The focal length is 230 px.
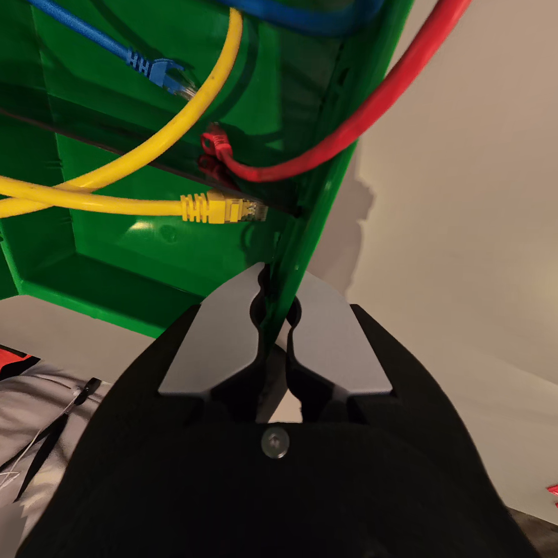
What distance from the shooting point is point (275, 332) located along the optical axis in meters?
0.112

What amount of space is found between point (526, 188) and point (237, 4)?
19.2 cm

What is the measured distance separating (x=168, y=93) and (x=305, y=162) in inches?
4.86

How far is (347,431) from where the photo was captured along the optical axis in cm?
5.2

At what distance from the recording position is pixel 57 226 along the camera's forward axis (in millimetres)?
193

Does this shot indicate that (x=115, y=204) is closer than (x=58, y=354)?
Yes

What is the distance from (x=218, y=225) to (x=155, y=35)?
0.363 feet

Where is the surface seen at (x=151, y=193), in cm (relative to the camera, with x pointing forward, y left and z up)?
(17.7, 9.6, 6.5)

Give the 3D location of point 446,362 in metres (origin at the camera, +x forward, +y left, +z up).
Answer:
(0.225, -0.161, -0.080)

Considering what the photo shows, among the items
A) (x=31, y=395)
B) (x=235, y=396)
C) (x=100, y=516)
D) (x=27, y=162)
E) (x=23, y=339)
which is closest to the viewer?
(x=100, y=516)

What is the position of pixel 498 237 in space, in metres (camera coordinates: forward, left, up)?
(0.164, -0.154, 0.029)

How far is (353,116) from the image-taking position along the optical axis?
2.59 inches

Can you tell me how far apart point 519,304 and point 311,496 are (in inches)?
9.19

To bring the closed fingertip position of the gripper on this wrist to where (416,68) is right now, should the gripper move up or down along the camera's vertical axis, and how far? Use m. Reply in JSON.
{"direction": "up", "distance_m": 0.044}

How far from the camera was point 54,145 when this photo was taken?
6.74 inches

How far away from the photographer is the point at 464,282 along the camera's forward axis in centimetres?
18.4

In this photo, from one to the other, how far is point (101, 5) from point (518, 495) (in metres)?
0.639

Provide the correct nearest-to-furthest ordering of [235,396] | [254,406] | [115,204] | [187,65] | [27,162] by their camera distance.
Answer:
[235,396] → [115,204] → [187,65] → [27,162] → [254,406]

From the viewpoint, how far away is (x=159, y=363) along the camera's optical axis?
72 millimetres

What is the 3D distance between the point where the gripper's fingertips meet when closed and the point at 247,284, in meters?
0.040

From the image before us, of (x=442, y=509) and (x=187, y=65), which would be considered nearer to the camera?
(x=442, y=509)

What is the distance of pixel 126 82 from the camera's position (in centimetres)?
14.7

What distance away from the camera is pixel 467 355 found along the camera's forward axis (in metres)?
0.217

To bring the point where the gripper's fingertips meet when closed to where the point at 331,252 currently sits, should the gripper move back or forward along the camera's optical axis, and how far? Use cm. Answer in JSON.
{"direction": "forward", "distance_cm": 4.4}

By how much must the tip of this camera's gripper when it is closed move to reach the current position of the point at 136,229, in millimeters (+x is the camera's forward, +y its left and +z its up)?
(53, 119, 35)

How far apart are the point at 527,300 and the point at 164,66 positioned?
0.954 ft

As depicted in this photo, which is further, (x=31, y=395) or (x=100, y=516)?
(x=31, y=395)
